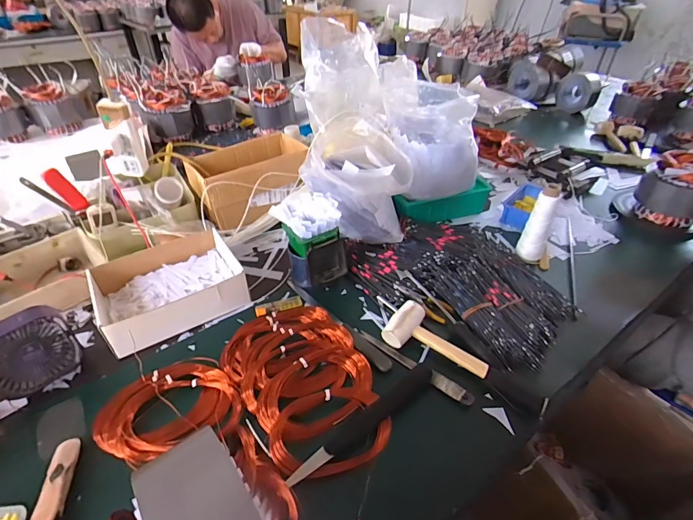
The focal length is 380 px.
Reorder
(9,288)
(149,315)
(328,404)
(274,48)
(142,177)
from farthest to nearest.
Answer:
(274,48) → (142,177) → (9,288) → (149,315) → (328,404)

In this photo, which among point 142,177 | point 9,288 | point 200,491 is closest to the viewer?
point 200,491

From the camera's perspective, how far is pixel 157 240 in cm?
82.2

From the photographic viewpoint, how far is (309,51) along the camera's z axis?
0.940 meters

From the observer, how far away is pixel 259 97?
1.319 m

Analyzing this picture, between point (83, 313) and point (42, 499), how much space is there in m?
0.346

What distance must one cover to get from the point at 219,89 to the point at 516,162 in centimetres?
105.3

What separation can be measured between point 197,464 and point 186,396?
10.76 inches

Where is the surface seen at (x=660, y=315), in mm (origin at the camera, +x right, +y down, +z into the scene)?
(835, 147, 1019)

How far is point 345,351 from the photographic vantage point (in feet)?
2.058

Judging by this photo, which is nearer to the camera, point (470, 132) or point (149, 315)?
point (149, 315)

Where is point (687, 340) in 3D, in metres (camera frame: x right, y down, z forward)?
(0.844, 0.200, 0.949)

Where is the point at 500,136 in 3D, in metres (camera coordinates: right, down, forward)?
(0.520, -0.417, 1.295)

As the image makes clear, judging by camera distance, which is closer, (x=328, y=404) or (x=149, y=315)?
(x=328, y=404)

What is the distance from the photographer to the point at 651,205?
3.303ft

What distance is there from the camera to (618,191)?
1088 millimetres

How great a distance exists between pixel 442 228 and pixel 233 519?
74.7 centimetres

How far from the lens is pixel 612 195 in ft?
3.581

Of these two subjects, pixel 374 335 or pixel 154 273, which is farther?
pixel 154 273

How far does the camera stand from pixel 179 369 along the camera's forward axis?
604mm

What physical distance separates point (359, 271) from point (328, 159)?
316 millimetres

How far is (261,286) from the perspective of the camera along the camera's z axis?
794 millimetres

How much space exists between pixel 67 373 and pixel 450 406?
61.5 centimetres
